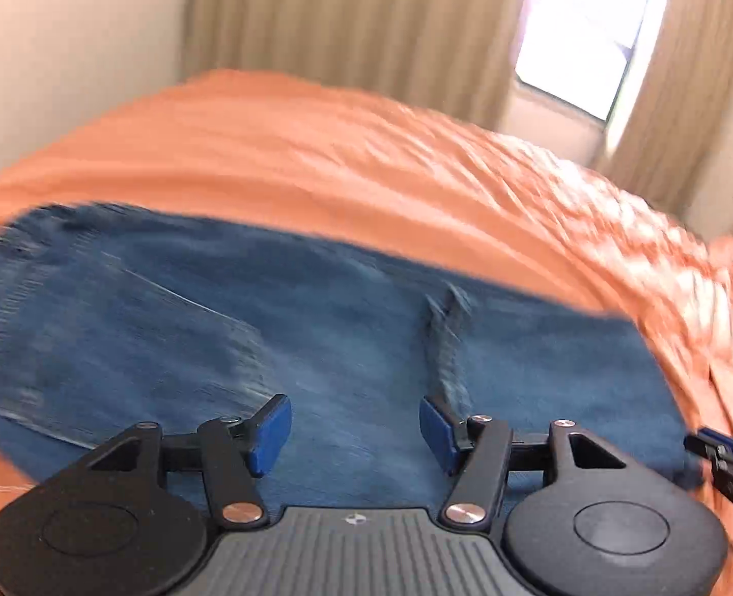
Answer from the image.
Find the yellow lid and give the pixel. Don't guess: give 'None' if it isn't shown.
None
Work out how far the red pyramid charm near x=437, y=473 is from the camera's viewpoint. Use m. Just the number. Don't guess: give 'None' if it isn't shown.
None
